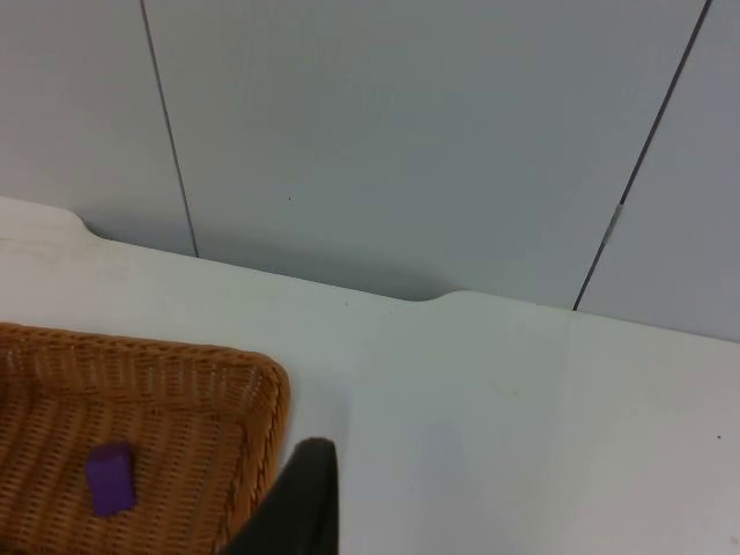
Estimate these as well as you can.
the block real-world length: 53 mm
